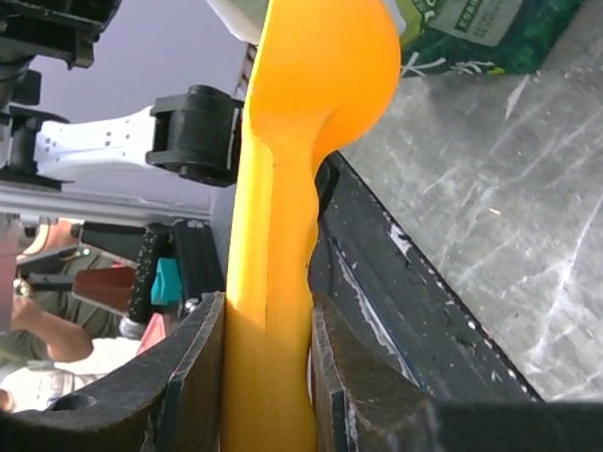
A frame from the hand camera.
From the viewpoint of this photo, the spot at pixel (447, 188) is 35 centimetres away.
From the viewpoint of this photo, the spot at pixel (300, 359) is 12 centimetres away.
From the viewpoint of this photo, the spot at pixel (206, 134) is 49 centimetres away.
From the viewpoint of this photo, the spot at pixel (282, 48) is 15 centimetres away.
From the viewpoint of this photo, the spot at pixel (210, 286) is 73 centimetres away.
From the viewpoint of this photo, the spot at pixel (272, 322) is 12 centimetres away.
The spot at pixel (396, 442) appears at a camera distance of 4 centimetres.
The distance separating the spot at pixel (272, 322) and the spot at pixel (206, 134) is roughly 39 centimetres.
